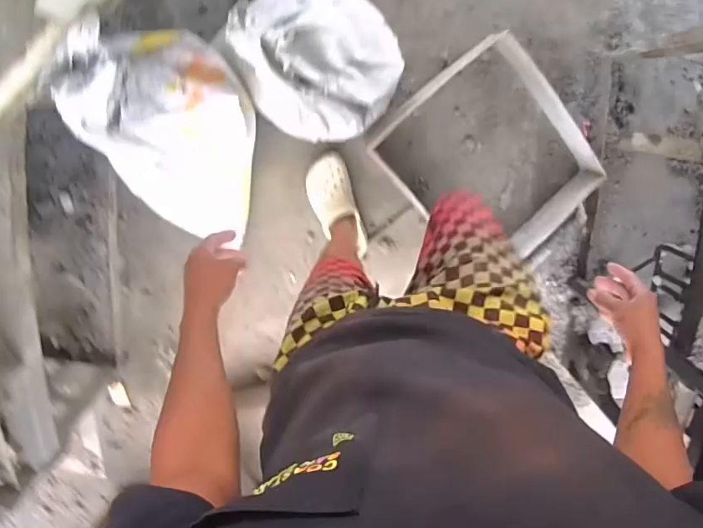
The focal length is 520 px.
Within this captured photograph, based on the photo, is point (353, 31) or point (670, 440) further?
point (353, 31)

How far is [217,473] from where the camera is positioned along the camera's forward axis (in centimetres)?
40.8

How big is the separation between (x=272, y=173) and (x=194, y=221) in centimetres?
22.3

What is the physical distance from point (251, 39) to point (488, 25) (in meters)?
0.646

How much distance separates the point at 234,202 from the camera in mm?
1229

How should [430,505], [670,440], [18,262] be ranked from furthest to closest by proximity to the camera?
1. [18,262]
2. [670,440]
3. [430,505]

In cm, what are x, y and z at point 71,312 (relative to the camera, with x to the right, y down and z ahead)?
(-84.4, 13.7, 138.0)

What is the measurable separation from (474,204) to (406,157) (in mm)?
545

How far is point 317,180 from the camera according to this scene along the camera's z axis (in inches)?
49.41

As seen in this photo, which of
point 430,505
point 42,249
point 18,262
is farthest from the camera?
point 42,249

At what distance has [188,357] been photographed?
0.522 meters

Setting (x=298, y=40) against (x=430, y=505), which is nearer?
(x=430, y=505)

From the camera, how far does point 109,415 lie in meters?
1.361

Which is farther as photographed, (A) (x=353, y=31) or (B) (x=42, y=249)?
(B) (x=42, y=249)

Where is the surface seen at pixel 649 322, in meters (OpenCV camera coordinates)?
(0.365, 0.069, 0.551)

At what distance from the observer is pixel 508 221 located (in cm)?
134.3

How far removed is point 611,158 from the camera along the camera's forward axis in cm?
131.0

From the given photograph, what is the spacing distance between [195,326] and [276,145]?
733mm

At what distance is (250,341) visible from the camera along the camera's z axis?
1362 millimetres

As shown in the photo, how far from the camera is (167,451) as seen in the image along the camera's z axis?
416 millimetres

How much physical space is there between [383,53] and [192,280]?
27.92 inches

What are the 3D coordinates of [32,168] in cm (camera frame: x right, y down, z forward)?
(-92.3, -28.2, 126.1)

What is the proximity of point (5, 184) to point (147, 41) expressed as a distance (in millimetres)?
376
